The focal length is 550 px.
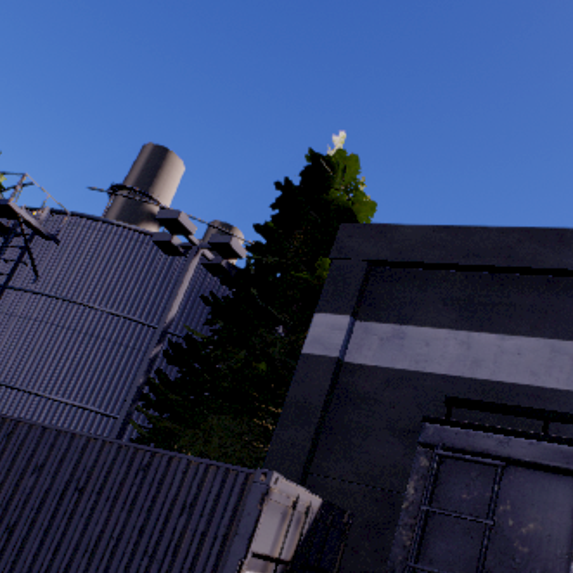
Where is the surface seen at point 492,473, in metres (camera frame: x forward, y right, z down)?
(4.57, 1.85, 1.67)

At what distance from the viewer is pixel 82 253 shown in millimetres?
19980

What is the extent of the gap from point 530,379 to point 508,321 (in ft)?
4.56

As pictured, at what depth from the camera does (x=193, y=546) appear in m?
5.96

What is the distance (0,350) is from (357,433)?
12758 millimetres

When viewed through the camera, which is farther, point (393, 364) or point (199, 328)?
point (199, 328)

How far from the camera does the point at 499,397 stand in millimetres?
9944

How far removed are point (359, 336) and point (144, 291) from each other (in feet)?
30.8

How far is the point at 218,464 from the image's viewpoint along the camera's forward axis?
6.37m

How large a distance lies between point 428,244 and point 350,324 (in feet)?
8.14

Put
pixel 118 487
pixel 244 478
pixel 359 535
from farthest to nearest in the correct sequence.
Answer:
pixel 359 535 > pixel 118 487 > pixel 244 478

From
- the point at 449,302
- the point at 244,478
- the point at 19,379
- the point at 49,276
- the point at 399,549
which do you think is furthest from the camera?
the point at 49,276

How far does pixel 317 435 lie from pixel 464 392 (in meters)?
3.14

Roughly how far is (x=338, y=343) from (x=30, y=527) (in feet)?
22.2

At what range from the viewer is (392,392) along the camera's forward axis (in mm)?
11041

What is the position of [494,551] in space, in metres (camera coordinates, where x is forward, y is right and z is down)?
(4.20, 1.76, 2.24)

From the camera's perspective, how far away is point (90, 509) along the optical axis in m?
6.88

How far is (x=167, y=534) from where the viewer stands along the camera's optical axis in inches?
245

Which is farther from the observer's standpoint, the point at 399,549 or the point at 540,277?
the point at 540,277

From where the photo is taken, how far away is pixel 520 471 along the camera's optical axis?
14.6 ft

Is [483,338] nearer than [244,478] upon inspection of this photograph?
No

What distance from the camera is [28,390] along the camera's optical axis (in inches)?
700

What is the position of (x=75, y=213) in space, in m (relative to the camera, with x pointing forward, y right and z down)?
(20.79, -6.84, -2.19)
